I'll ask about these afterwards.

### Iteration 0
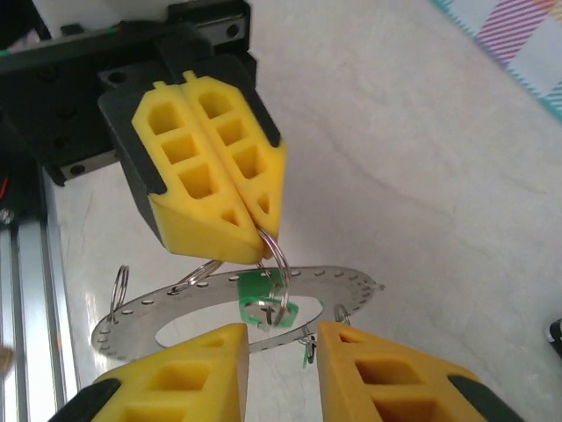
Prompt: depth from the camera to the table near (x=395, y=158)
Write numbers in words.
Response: forty-seven centimetres


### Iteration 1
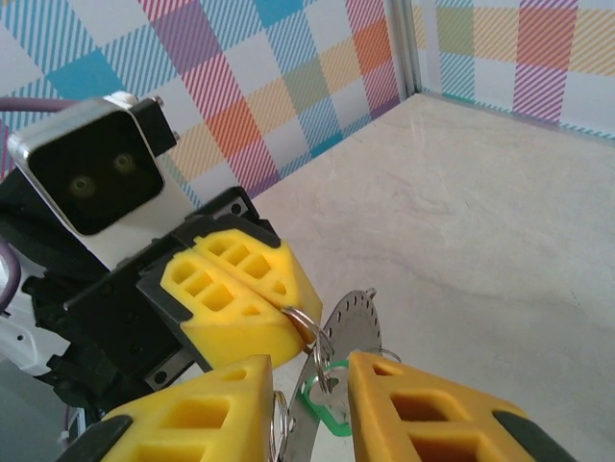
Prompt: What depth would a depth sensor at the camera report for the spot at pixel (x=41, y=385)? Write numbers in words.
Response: fifty-eight centimetres

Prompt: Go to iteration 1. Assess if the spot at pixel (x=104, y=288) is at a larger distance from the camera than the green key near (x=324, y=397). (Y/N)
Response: Y

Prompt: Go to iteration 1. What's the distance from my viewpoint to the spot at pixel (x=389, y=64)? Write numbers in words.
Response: eighty-four centimetres

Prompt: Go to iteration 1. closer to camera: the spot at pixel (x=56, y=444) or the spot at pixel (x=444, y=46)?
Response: the spot at pixel (x=56, y=444)

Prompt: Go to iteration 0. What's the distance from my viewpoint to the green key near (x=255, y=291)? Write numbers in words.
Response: twelve centimetres

